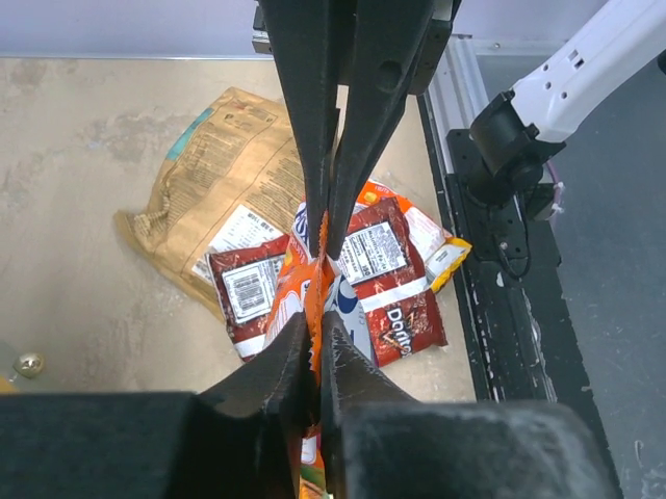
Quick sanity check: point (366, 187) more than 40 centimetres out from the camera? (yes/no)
yes
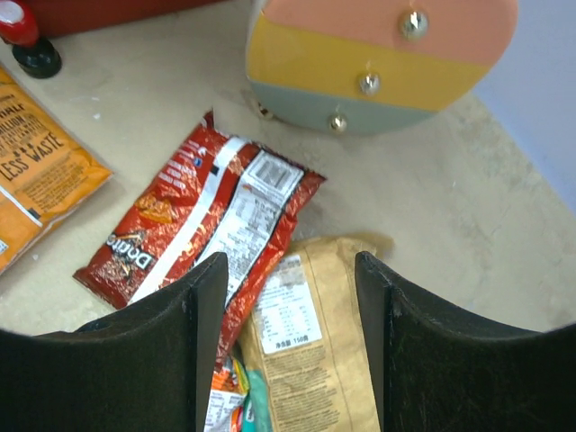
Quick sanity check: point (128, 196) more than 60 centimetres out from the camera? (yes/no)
no
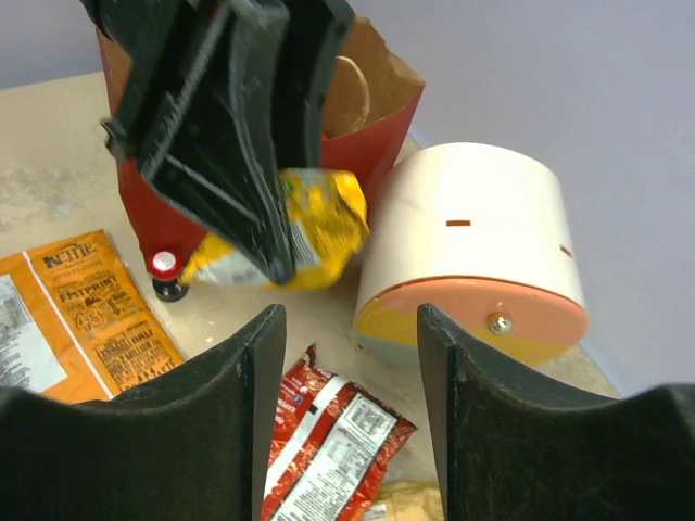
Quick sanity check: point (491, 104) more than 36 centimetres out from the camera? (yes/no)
yes
